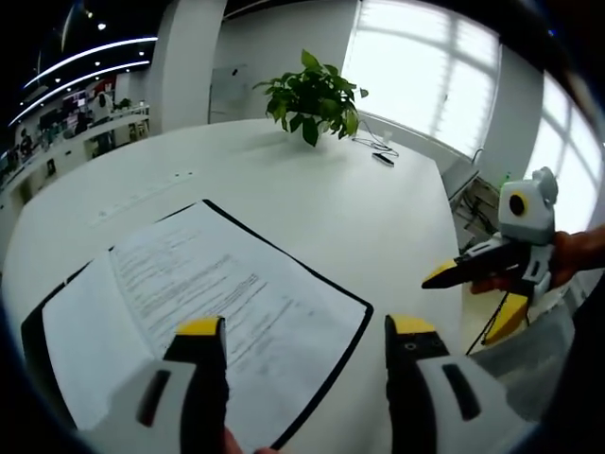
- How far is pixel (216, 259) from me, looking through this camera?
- I'd say 22 cm.
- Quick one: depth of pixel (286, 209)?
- It's roughly 35 cm from the lens.
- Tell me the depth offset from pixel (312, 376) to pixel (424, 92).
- Looks like 133 cm.
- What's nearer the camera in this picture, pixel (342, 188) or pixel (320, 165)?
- Pixel (342, 188) is in front.
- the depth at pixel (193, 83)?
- I'd estimate 181 cm.
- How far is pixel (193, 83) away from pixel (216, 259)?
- Roughly 285 cm in a straight line.
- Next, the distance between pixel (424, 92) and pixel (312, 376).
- About 241 cm.
